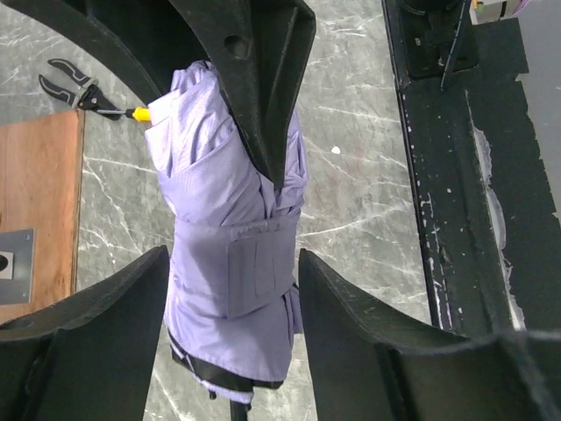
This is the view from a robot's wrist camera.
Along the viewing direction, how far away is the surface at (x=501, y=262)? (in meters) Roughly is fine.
It's 0.37 meters away.
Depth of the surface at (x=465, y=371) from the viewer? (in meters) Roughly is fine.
The surface at (x=465, y=371) sits about 0.04 meters away.
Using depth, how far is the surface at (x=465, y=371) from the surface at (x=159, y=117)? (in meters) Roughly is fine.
They're about 0.13 meters apart.
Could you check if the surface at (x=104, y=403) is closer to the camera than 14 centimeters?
yes
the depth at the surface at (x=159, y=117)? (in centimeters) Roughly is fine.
I'd estimate 14 centimeters.
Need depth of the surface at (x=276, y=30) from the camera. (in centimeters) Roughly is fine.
Its depth is about 15 centimeters.
